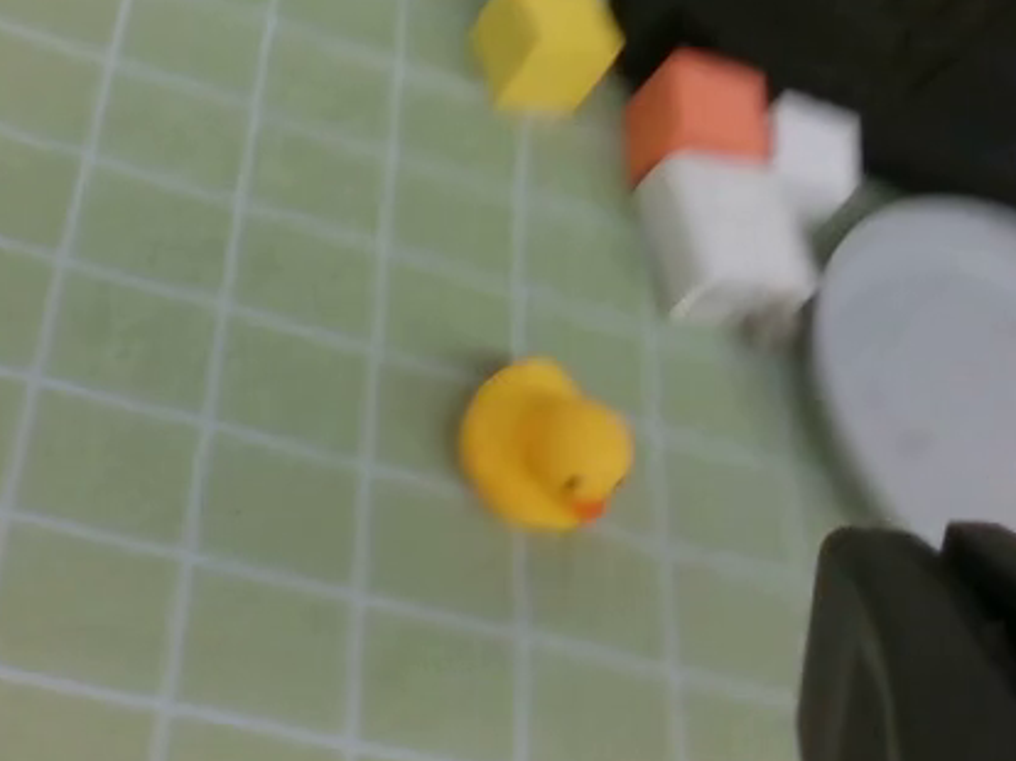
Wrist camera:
Query: The plate at 987,369 to the rubber duck at 546,438, how far (inches)?
Result: 8.7
Query: Is the rubber duck at 546,438 small enough across to fit a 3.2 inches opening? Answer yes or no.
Result: yes
Query: Which is closest to the camera between the plate at 987,369 and the rubber duck at 546,438?
Result: rubber duck
